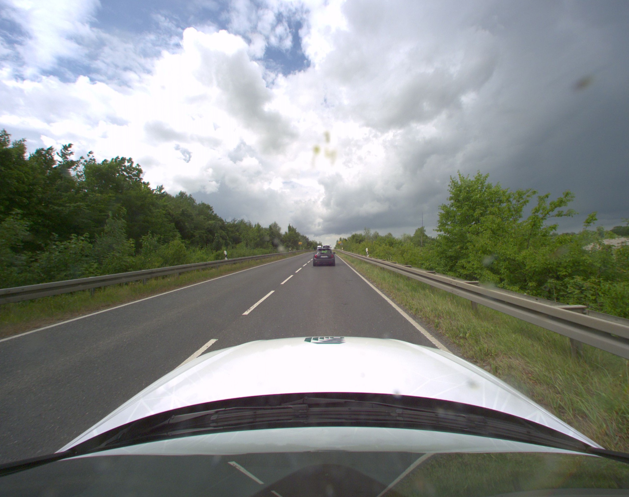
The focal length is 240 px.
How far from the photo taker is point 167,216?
29.5m

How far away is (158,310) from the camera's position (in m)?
6.22

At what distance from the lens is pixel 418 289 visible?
687 cm

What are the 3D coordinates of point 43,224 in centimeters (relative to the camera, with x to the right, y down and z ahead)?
(-1378, -122, 1277)

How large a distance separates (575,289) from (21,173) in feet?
70.8

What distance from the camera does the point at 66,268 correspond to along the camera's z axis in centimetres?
884

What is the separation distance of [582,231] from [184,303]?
1072 centimetres

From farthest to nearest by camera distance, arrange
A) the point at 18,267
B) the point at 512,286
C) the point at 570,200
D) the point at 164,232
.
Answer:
the point at 164,232, the point at 18,267, the point at 512,286, the point at 570,200

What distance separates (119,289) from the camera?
27.2 feet

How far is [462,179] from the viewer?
32.2ft

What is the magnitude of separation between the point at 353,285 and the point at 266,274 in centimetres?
616

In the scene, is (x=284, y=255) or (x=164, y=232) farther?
(x=284, y=255)

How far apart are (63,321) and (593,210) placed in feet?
41.1

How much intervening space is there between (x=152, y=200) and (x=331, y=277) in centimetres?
2354

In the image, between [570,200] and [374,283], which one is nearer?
[570,200]

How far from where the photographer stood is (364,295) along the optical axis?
740cm

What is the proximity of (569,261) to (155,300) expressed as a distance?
36.8 feet

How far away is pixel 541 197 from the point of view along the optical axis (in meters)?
6.11

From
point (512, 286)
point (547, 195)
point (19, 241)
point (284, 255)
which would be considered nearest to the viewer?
point (547, 195)

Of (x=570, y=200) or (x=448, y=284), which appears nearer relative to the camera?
(x=448, y=284)

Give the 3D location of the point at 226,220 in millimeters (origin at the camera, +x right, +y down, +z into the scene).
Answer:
(-18297, -5660, 51256)

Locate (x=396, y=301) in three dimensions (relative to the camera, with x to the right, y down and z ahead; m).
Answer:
(2.23, 1.40, 6.52)

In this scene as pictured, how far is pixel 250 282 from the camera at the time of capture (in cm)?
1082
